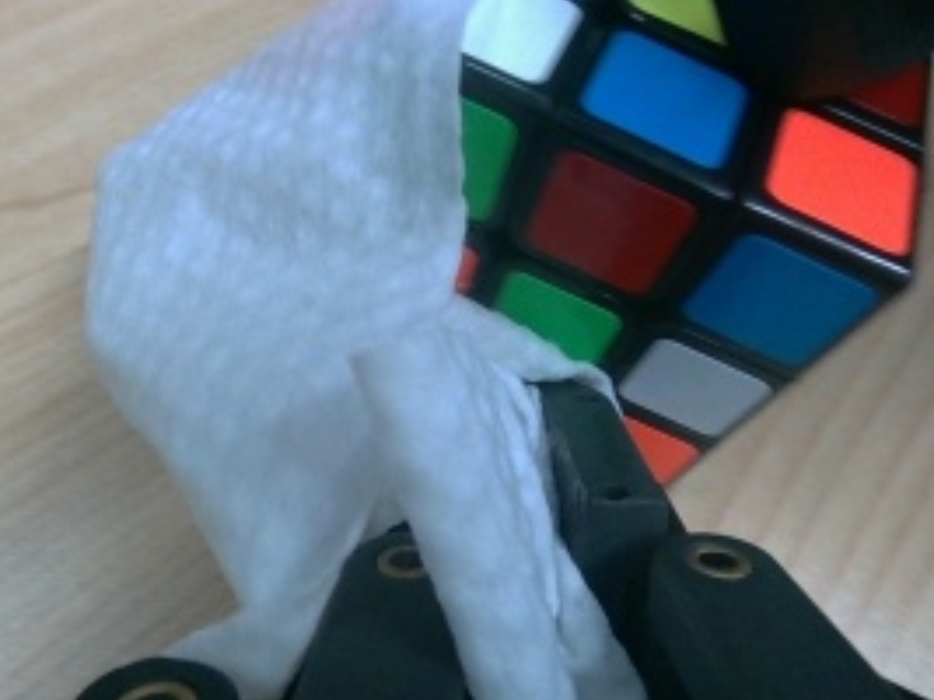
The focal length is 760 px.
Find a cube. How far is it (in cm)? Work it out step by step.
Position in the image: (683, 222)
Opposite edges: (467, 236), (911, 243)
Span in pixels = √((911 - 467)² + (243 - 236)²) = 444 px
Actual span ≈ 4.2 cm
Depth = focal length · actual span / span in pixels = 760 · 4.2 / 444 = 7.2 cm
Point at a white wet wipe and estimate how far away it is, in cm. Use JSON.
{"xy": [285, 295], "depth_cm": 8.1}
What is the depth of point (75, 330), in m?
0.113
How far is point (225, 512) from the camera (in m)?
0.085
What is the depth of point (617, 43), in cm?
6.8
